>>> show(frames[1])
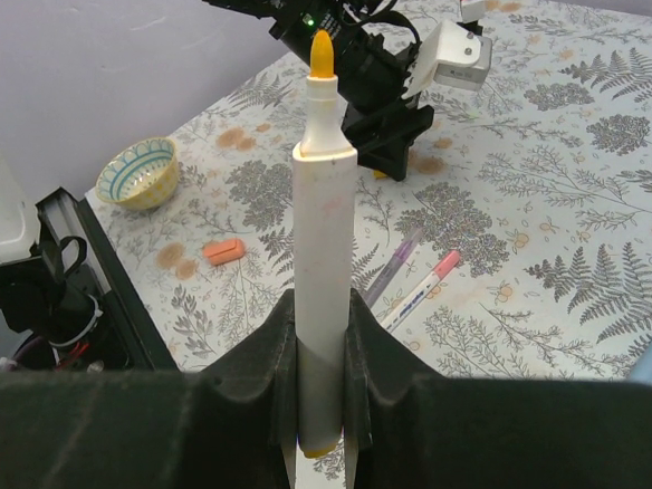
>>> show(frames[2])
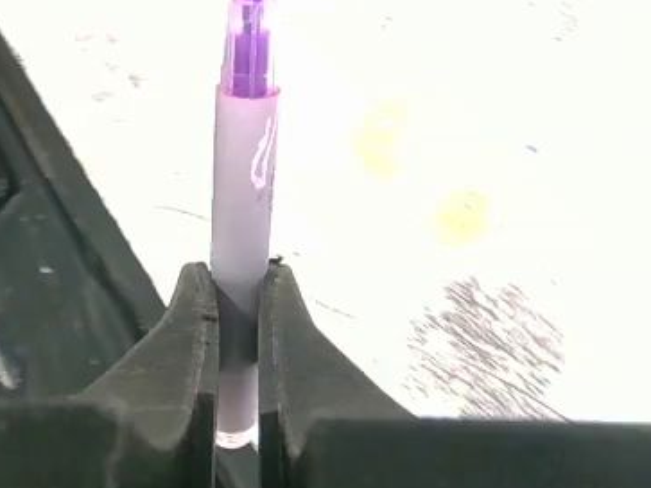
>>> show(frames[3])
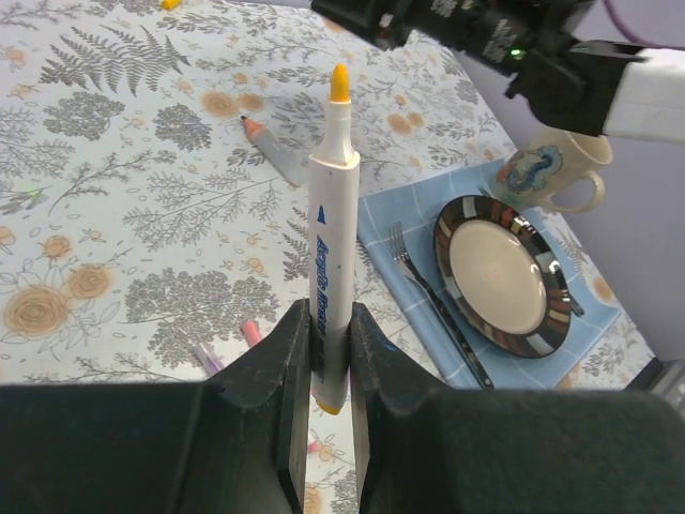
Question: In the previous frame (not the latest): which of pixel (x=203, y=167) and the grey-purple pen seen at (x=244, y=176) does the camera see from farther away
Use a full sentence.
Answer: Between pixel (x=203, y=167) and the grey-purple pen seen at (x=244, y=176), the one lying at greater depth is pixel (x=203, y=167).

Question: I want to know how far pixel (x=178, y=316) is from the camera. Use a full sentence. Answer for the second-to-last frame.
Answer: The camera sees pixel (x=178, y=316) at a depth of 111 mm.

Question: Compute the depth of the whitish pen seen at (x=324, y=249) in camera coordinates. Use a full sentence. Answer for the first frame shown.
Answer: The distance between the lens and the whitish pen seen at (x=324, y=249) is 93 mm.

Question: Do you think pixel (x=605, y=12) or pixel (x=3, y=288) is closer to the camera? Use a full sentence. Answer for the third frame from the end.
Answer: Comparing pixel (x=605, y=12) and pixel (x=3, y=288), the smaller distance from the camera belongs to pixel (x=3, y=288).

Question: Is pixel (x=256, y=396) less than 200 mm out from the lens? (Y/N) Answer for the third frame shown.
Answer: Y

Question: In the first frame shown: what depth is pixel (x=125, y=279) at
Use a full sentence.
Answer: The z-distance from the camera to pixel (x=125, y=279) is 544 mm.

